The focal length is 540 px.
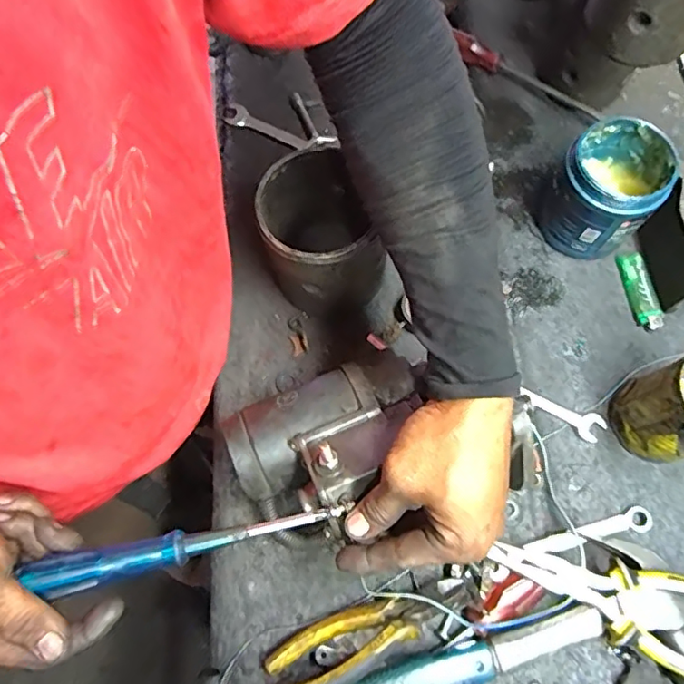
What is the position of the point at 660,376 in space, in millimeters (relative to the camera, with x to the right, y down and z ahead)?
(248, 27, 420)

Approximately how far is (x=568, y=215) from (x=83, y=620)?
19.61 inches

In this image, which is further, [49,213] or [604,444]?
[604,444]

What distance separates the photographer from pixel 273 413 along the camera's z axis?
0.425 m

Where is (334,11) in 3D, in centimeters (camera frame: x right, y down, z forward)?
(-0.4, -16.2, 26.5)

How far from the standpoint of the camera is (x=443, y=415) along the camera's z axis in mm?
316

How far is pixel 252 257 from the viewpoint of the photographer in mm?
555

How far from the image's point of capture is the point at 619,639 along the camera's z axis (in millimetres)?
396

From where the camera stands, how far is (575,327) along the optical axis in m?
0.522

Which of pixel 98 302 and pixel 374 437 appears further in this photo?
pixel 374 437

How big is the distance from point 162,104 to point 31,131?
7.9 cm

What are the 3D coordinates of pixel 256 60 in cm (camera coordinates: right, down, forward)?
(-10.3, -33.9, 65.3)

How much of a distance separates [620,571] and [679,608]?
61 millimetres

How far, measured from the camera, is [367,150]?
1.031 feet

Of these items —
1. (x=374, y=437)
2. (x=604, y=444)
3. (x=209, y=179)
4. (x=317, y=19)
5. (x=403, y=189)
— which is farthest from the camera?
(x=604, y=444)

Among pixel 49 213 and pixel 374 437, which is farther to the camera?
pixel 374 437

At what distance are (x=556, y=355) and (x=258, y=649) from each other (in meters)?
0.362

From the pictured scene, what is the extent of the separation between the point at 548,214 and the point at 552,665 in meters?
0.392

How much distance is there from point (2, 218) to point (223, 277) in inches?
9.54

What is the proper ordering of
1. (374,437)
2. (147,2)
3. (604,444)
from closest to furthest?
1. (147,2)
2. (374,437)
3. (604,444)

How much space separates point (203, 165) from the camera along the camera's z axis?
0.327m

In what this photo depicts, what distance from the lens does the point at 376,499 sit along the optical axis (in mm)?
344

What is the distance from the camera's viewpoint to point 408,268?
0.329 m
